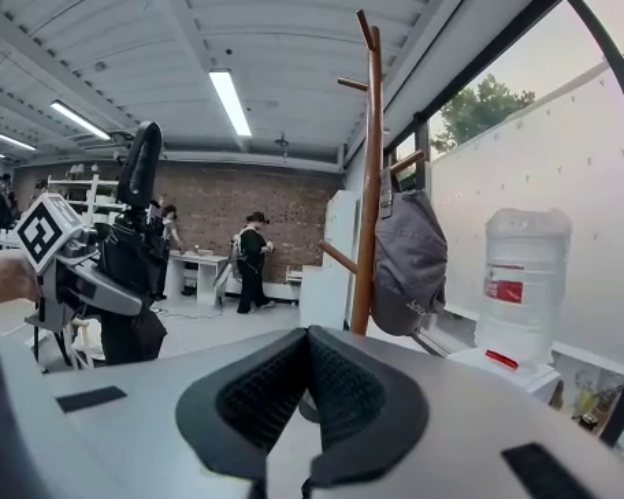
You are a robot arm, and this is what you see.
Measure how far the spot at (260, 203) and the spot at (404, 301) are from each other. Report lengths in m. Tell me briefly. Close to 3.60 m.
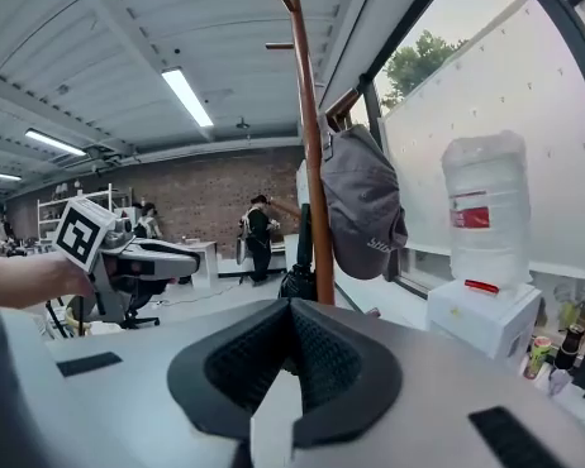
Measure how far the spot at (200, 118) and the spot at (265, 267) are from each other. Report lengths in m. Tell me briefly. Close to 2.60 m.
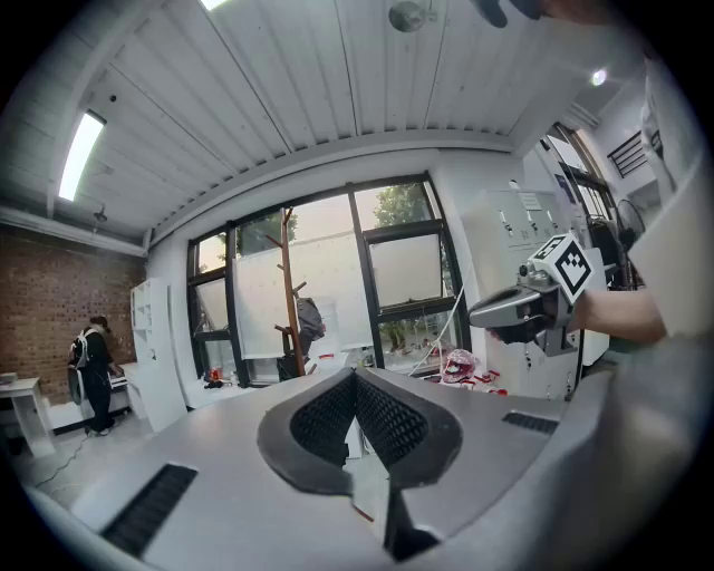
Measure how far the spot at (208, 276) and the spot at (420, 268) are from each other. Report lengths in m. Tell me briefly. Close to 2.74 m.
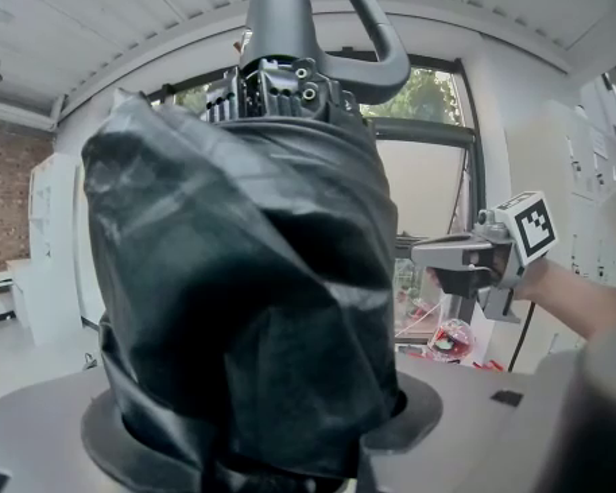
Measure how far the spot at (415, 257) and the spot at (188, 80) are from each other. Report lengths in m. Tell me briefly. Close to 2.30 m.
